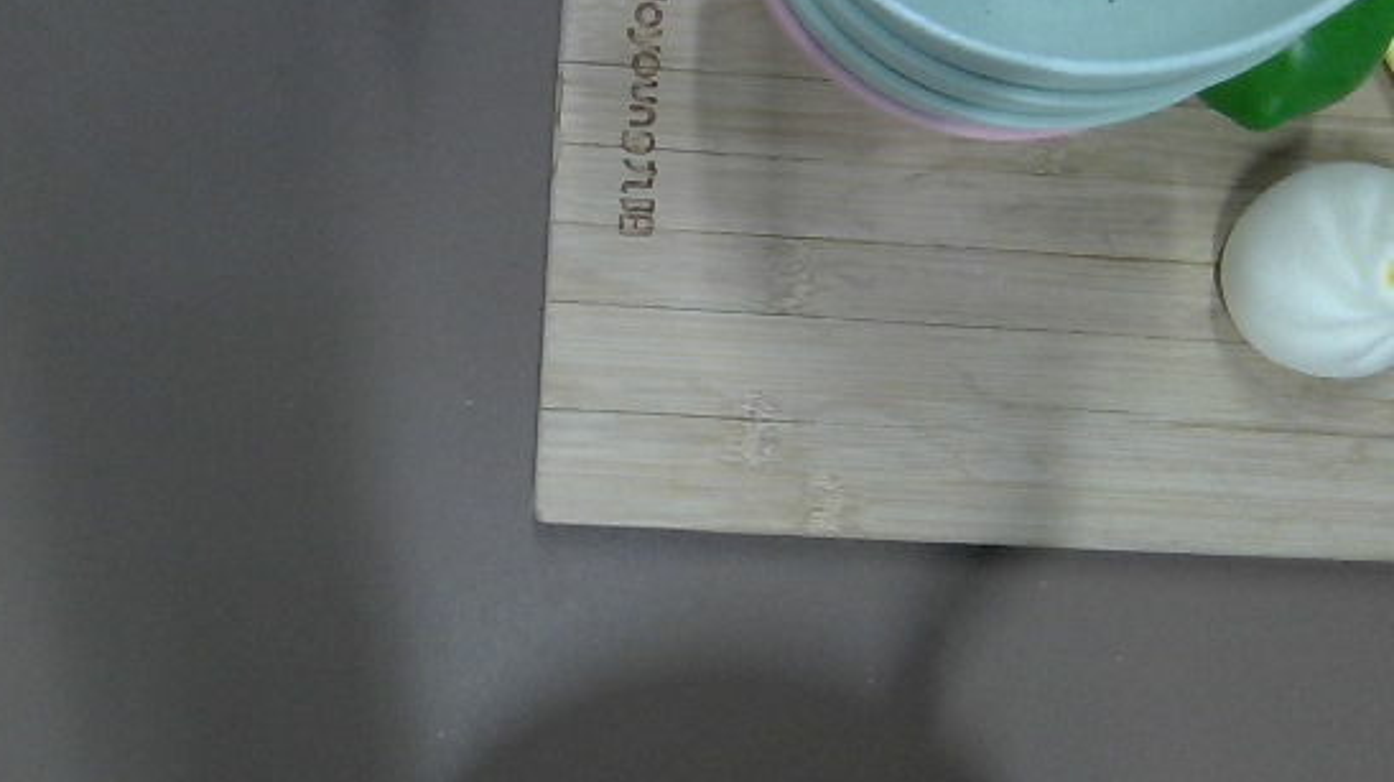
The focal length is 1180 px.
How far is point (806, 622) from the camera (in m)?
0.361
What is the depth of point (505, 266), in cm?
34.9
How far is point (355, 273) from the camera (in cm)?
34.8
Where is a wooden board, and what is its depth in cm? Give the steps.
Pixel: (880, 329)
Edge pixels: (557, 140), (1275, 179)
Span in pixels = √((1275 − 557)² + (179 − 140)²) = 719 px
True span ≈ 20.8 cm
Depth = focal length × true span / span in pixels = 1180 × 20.8 / 719 = 34.1 cm
